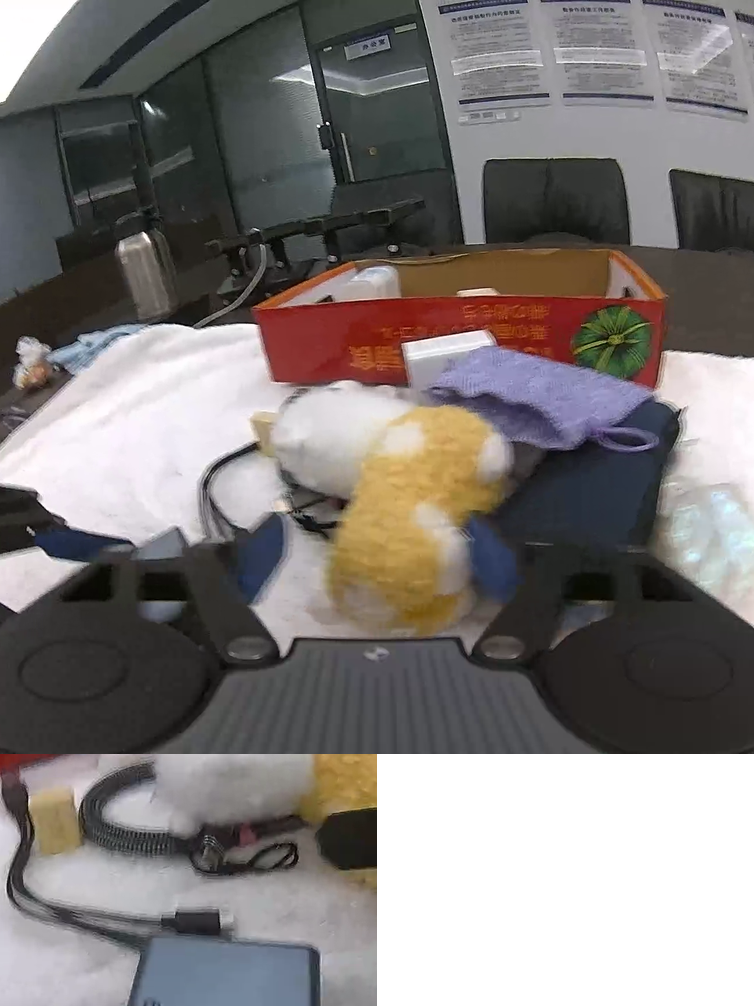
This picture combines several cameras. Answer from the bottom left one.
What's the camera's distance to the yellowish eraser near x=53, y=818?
Its depth is about 22.9 cm.

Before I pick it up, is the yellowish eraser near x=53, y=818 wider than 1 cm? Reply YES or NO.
YES.

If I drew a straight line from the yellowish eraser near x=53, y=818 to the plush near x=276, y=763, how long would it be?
They're about 10.5 cm apart.

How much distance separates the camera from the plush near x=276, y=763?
Depth: 19.7 cm.

